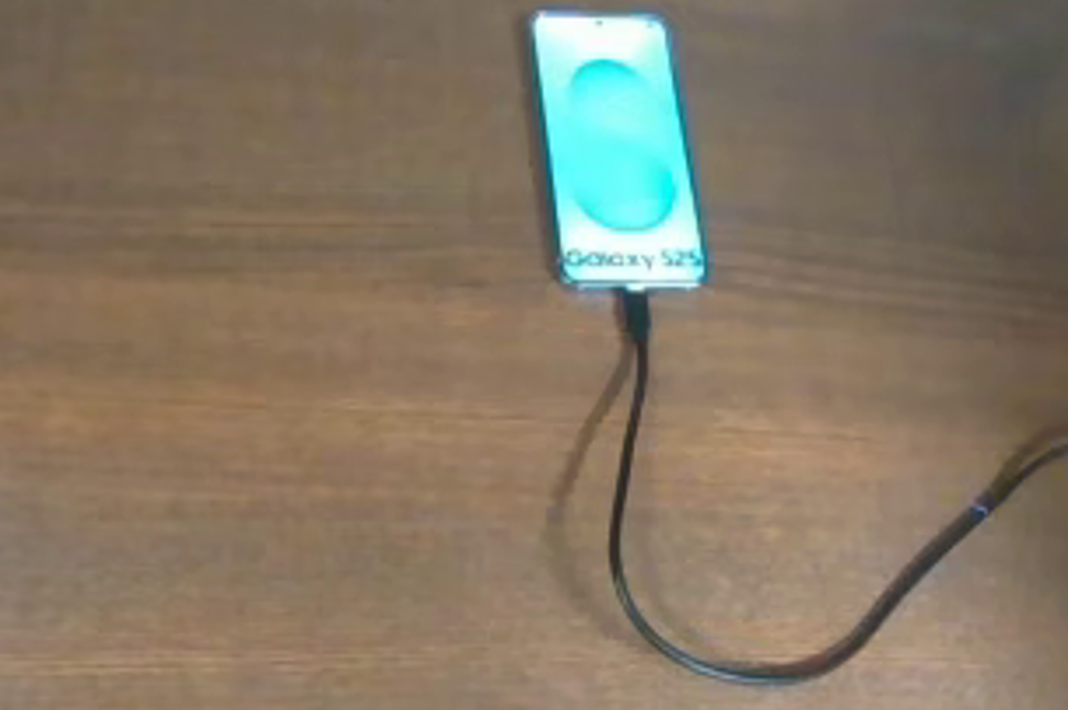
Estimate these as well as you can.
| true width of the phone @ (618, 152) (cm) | 6.8 |
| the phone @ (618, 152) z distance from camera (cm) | 53.3 |
